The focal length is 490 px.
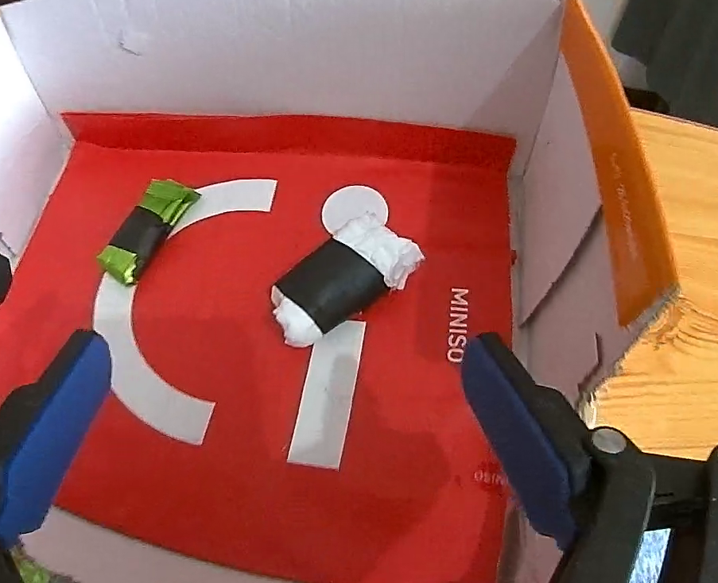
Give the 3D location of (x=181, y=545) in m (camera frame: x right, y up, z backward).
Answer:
(-0.063, -0.102, -0.164)

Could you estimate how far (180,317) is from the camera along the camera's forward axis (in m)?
0.213

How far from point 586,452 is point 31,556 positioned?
20.5 cm

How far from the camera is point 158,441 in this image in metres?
0.186

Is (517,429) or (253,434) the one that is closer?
(517,429)

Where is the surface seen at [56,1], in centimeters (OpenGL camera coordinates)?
(-14.3, 13.5, -17.1)

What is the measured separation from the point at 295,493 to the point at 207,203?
15.0 cm

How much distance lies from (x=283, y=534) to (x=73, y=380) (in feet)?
0.373

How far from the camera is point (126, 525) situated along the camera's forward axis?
166mm

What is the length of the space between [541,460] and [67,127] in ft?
0.962

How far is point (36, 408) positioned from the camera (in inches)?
2.92

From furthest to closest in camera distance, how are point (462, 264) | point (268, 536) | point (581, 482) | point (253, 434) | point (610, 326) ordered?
point (462, 264) → point (253, 434) → point (268, 536) → point (610, 326) → point (581, 482)

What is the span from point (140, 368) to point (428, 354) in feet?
0.407

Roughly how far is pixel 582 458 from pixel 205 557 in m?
0.146

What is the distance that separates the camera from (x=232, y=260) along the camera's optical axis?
22.7cm

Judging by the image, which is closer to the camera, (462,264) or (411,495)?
(411,495)

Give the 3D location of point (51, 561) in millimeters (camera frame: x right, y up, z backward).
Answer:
(-118, -120, -152)

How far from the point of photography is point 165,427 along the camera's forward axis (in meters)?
0.188

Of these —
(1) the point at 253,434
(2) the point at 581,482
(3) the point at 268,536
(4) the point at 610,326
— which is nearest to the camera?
(2) the point at 581,482

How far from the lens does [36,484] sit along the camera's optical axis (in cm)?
6.8

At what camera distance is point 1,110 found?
196 mm

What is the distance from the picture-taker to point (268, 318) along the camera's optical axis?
214 millimetres

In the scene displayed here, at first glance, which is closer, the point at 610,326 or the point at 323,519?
the point at 610,326
